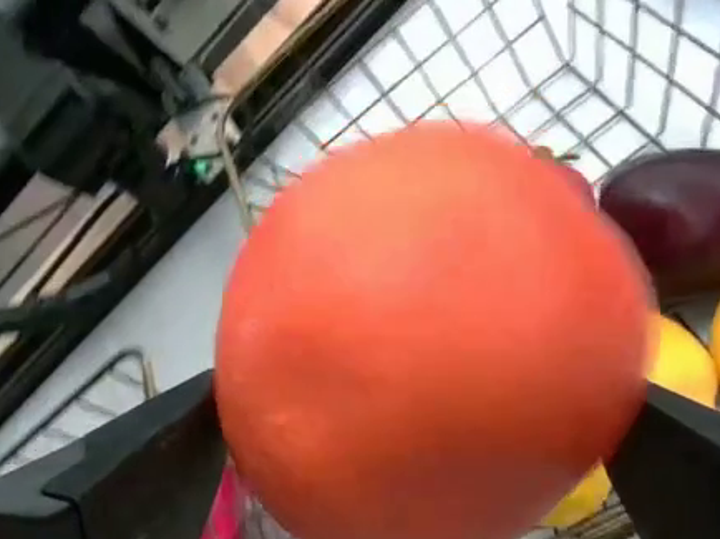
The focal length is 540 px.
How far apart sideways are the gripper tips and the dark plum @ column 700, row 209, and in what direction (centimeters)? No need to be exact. 12cm to the right.
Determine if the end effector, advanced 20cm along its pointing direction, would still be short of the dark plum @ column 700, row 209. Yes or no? No.
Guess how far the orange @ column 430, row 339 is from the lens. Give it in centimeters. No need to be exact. Around 6cm.
